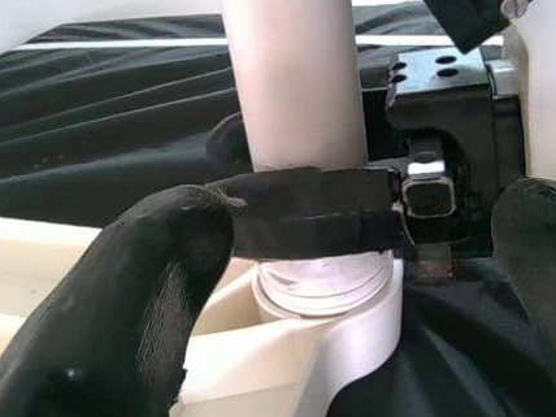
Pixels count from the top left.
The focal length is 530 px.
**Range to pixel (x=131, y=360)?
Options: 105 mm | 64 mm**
64 mm

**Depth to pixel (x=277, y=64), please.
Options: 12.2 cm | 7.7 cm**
12.2 cm

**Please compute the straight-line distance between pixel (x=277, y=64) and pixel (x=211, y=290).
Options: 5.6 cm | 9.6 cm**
5.6 cm

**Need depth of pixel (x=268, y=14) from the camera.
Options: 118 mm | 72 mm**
118 mm

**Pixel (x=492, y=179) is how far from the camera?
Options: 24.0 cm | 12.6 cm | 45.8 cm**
12.6 cm

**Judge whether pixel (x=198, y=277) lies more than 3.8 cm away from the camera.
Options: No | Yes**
Yes

